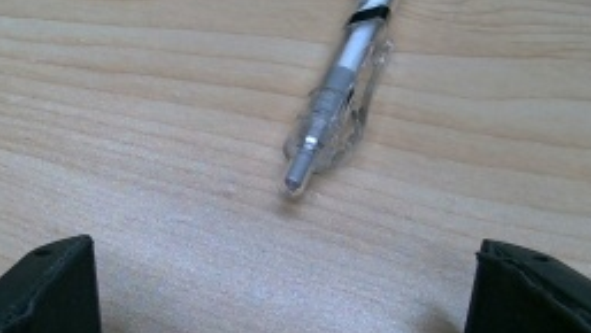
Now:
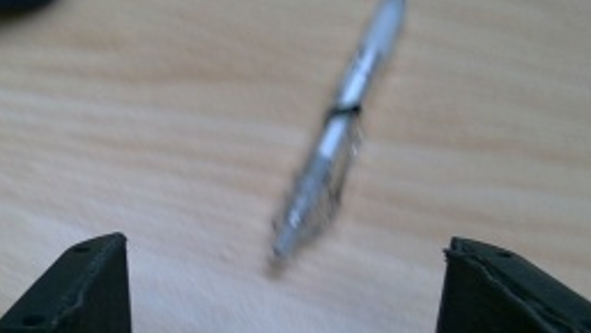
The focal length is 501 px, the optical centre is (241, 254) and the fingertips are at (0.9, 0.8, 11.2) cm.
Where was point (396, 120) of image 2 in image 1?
[432, 27]
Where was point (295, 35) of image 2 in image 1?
out of view
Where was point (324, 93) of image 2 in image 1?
[345, 0]
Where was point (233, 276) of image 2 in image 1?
[238, 214]
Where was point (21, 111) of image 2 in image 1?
out of view
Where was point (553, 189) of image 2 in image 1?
out of view
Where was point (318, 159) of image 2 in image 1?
[338, 76]
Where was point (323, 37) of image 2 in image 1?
out of view
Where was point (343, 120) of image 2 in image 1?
[368, 27]
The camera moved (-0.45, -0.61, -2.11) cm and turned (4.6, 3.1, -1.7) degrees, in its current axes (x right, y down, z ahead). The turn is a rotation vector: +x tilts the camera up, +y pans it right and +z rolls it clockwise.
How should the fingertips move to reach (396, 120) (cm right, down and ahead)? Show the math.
Match in image 1: (432, 27)
Lens distortion: small
Corrected for the turn = (432, 27) rotated by (-4.6, -3.1, 1.7) degrees = (402, 83)
Disparity in y = 83 - 120 = -37 px
Pixels from centre = 83 - 254 = -171 px
Depth = (focal length × move down - pixels from centre × move ahead) / disparity = (501 × (-0.61) - (-171) × (-2.11)) / (-37) = (-305.61 - 360.81) / (-37) = -666.42 / (-37) = 18.0 cm
Right of the camera = (x - centre x) × depth / focal length = (396 - 241) × 18.0 / 501 = 5.6 cm
Down from the camera = (y - centre y) × depth / focal length = (120 - 254) × 18.0 / 501 = -4.8 cm
From the fingertips = (right, down, depth) - fingertips = (5.6, -4.8, 18.0) - (0.9, 0.8, 11.2) = (4.7, -5.6, 6.8) cm
If I closed now, would that point be between the fingertips? no
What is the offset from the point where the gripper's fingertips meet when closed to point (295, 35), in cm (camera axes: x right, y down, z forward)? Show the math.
Match in image 1: out of view, so can't triangulate
Estimated depth ≈ 19.7 cm
Right of the camera = (x - centre x) × depth / focal length = (295 - 241) × 19.7 / 501 = 2.1 cm
Down from the camera = (y - centre y) × depth / focal length = (35 - 254) × 19.7 / 501 = -8.6 cm
From the fingertips = (right, down, depth) - fingertips = (2.1, -8.6, 19.7) - (0.9, 0.8, 11.2) = (1.2, -9.4, 8.5) cm
If I closed now, would that point be between the fingertips? no
